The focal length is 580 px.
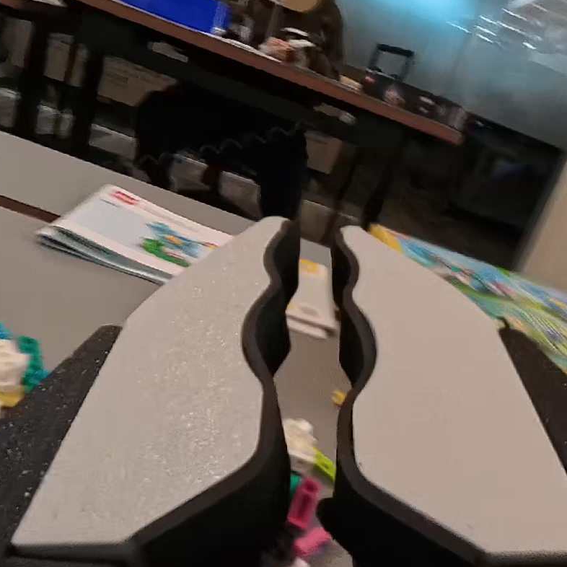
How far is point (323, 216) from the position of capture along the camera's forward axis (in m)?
3.45

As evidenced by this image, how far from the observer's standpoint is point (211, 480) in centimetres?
7.1

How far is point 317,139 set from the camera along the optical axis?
3.63 m

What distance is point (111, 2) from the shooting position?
4.882 feet

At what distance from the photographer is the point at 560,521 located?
0.213 ft

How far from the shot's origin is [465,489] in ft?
0.23
